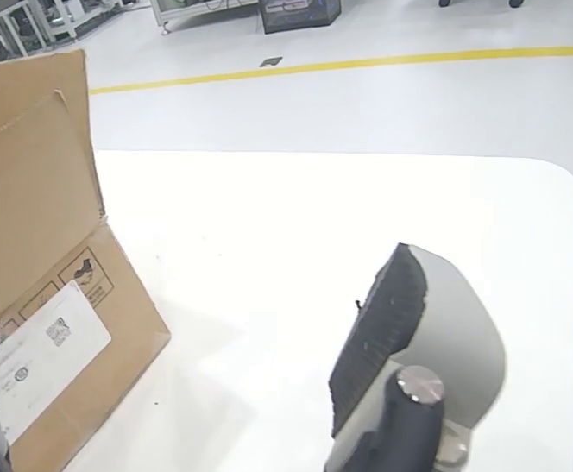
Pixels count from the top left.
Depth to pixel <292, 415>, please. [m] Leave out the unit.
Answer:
0.332
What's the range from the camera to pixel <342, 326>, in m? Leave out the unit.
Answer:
0.389
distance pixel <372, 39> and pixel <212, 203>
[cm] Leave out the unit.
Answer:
227.8
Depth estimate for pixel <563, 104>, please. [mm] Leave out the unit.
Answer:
1714
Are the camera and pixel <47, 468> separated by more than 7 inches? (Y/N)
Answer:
Y
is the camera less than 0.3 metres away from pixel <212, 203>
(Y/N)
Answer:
N
